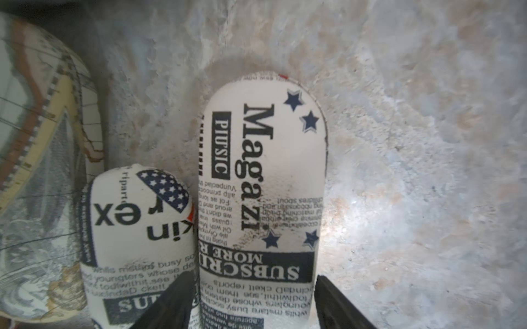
the twin case at (136,227) lateral offset from jaws:
5 cm left
sideways and up-down fingertip shift to the newspaper-print case at (262,176):
0 cm right, 5 cm up
the twin case at (136,227) z-depth:
8 cm
Tool tip up/down in camera frame to the twin case at (136,227):
Up
